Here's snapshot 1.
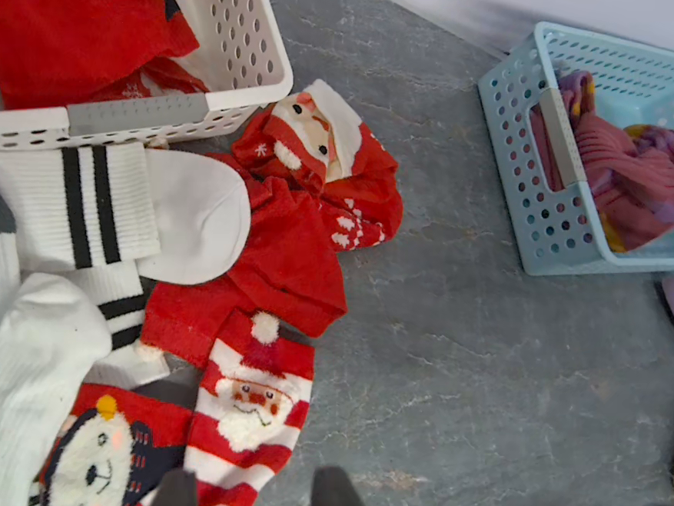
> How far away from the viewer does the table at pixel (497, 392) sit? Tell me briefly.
Roughly 47.0 centimetres.
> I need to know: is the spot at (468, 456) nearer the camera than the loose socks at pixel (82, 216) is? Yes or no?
no
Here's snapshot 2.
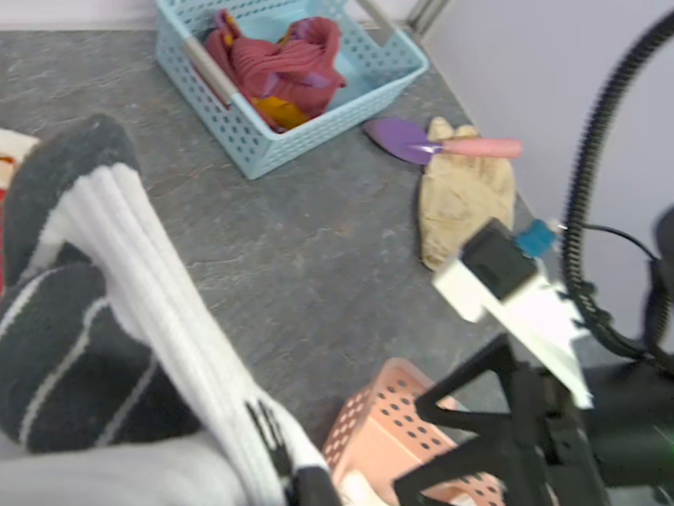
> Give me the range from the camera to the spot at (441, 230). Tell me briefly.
65.3 centimetres.
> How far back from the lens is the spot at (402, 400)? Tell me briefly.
Maybe 45.7 centimetres.
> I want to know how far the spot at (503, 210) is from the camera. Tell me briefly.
72.8 centimetres or so.
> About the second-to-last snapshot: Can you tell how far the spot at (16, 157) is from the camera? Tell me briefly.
Somewhere near 26.8 centimetres.
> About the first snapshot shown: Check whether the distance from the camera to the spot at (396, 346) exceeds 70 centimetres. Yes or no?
no
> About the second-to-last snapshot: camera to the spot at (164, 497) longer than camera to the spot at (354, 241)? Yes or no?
no
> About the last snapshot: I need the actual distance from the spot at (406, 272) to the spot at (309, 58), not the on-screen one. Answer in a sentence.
The distance is about 24.7 centimetres.
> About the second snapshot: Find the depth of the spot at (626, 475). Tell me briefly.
Maybe 27.4 centimetres.
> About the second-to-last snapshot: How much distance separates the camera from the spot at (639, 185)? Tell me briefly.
Roughly 50.8 centimetres from the viewpoint.
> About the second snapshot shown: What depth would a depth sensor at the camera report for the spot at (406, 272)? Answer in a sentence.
That's 61.3 centimetres.
